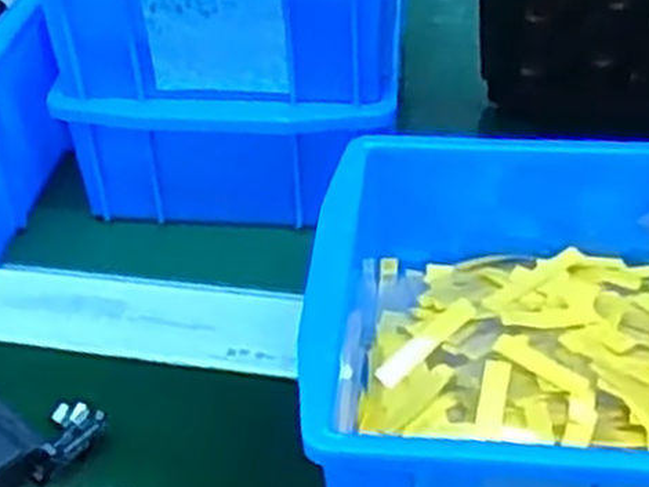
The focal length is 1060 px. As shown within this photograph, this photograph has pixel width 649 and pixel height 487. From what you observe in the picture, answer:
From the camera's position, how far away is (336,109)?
38.5 centimetres

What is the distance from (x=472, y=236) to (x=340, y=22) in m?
0.09

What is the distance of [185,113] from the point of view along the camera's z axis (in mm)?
396

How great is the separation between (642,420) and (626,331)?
0.104ft

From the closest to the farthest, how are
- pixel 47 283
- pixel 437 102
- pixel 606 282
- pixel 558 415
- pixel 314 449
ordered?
1. pixel 314 449
2. pixel 558 415
3. pixel 606 282
4. pixel 47 283
5. pixel 437 102

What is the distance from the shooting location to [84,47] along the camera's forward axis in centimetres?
38.1

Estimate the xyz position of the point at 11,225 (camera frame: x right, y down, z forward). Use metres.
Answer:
(-0.127, -0.007, 0.425)

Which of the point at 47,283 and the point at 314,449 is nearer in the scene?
the point at 314,449

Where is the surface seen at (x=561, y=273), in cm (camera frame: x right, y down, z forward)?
(7.8, 1.0, 35.9)

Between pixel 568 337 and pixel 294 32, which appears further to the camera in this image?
pixel 294 32

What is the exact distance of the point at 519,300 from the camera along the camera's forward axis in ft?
1.15

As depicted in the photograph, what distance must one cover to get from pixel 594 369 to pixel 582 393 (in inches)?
0.42

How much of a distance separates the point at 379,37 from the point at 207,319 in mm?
120

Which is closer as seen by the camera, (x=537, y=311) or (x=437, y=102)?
(x=537, y=311)

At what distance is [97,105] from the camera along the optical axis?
39.7 cm

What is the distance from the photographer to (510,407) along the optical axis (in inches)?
12.38

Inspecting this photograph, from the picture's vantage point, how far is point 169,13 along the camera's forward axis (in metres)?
0.37

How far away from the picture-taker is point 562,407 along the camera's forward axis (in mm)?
316

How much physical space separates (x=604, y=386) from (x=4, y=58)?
0.24 metres

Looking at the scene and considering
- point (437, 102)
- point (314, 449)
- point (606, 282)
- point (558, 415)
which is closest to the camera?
point (314, 449)

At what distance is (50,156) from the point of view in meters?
0.45

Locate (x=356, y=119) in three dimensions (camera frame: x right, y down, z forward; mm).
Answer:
(12, -46, 389)

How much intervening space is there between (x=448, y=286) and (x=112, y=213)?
0.481ft
